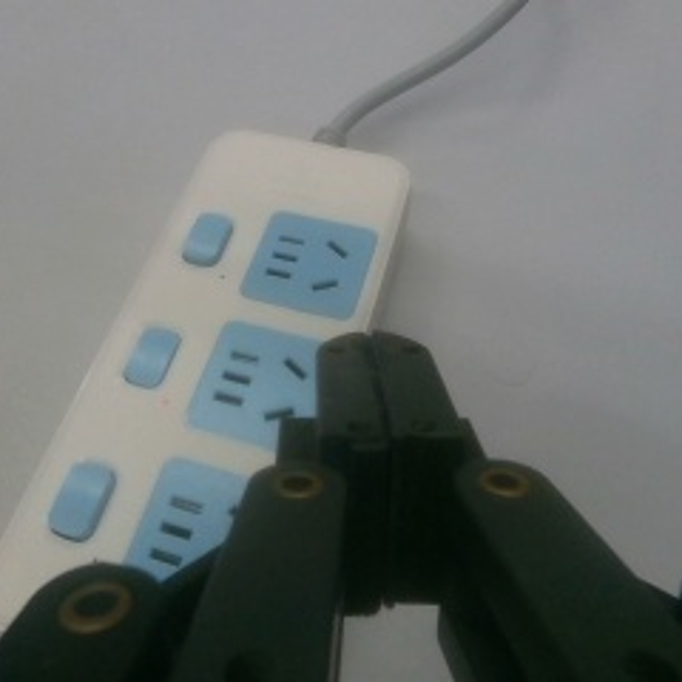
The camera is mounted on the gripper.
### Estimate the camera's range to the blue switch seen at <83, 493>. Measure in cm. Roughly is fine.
15 cm, roughly.

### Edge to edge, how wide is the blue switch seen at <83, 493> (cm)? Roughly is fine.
About 1 cm across.

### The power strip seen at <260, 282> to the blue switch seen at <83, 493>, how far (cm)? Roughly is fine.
That's roughly 7 cm.

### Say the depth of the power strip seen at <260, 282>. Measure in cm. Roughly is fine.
Its depth is about 18 cm.

